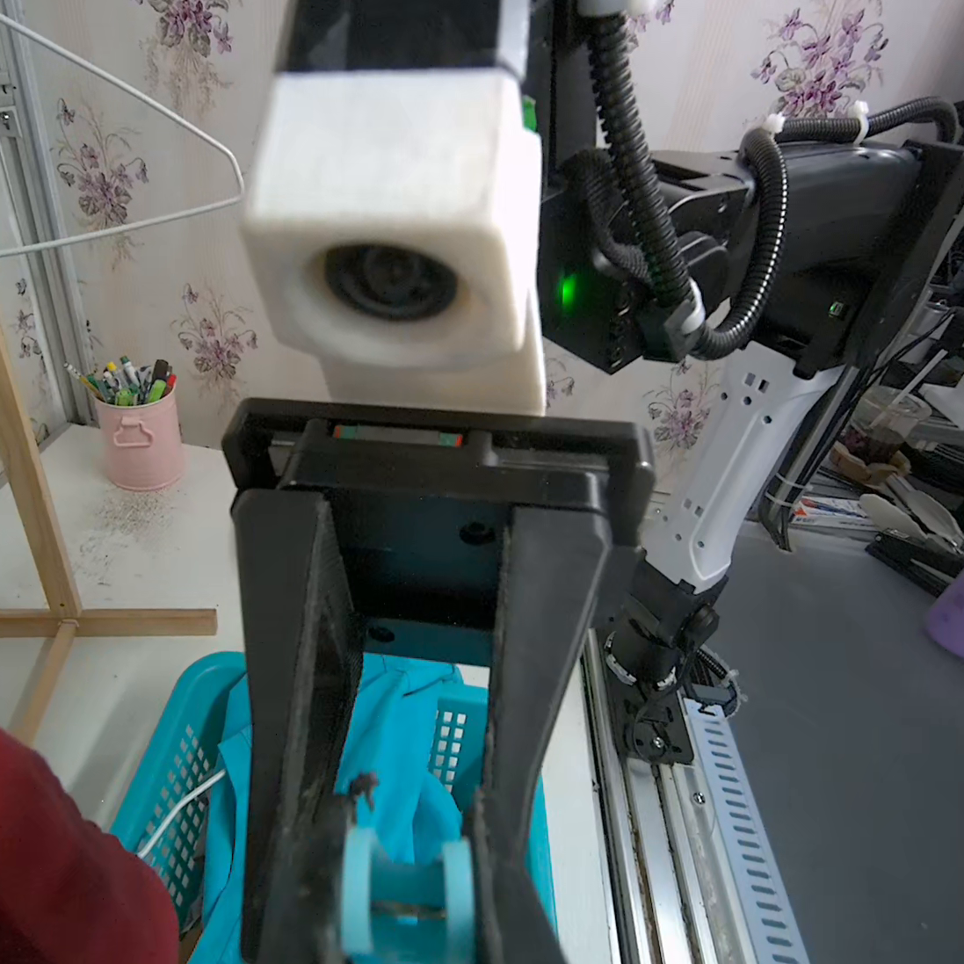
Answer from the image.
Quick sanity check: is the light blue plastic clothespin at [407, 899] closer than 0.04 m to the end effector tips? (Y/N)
Y
